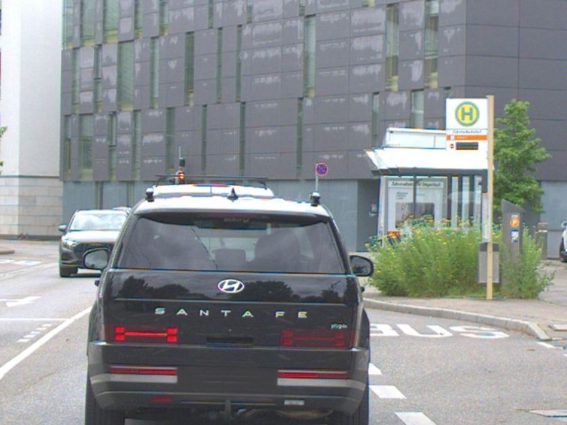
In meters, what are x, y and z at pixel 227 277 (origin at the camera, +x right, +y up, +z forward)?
(-0.35, -0.40, 16.01)

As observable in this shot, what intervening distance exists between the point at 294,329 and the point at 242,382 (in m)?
0.45

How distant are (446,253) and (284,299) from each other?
1214 inches

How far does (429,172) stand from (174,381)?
33430 mm

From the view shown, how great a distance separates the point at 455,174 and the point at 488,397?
84.5 ft

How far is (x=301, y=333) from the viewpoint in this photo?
15876mm

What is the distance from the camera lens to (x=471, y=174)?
161 ft

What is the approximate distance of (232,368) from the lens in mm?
15906

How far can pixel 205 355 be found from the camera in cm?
1597

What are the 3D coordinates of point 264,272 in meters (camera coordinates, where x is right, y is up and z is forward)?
(-0.12, -0.37, 16.07)

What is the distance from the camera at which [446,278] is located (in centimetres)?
4671

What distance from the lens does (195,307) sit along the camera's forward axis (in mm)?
15948

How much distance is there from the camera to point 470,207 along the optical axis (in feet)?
176

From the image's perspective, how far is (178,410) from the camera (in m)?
16.0

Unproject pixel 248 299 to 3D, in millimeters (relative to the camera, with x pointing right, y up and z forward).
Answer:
(-211, -529, 15901)

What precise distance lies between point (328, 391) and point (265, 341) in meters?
0.54

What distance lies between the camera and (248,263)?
52.6ft
